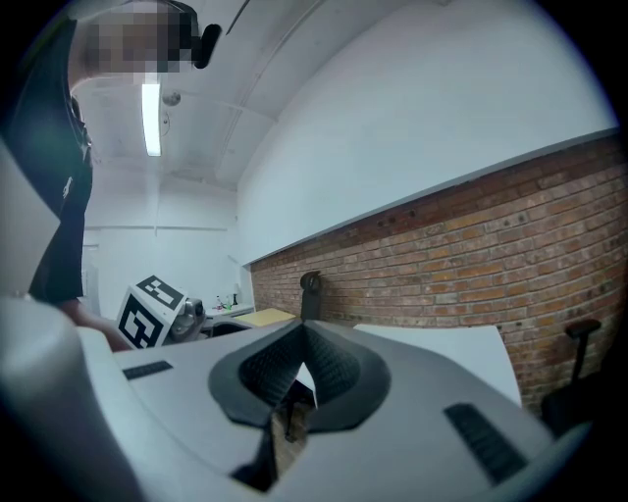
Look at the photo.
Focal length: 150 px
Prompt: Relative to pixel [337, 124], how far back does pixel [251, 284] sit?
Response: Close to 1.42 m.

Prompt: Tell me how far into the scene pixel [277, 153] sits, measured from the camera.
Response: About 1.42 m from the camera.

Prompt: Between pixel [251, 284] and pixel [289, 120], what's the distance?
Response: That's roughly 2.29 m.

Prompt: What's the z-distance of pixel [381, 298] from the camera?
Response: Depth: 0.80 m.

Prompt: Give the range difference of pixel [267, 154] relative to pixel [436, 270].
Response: The gap is 1.00 m.

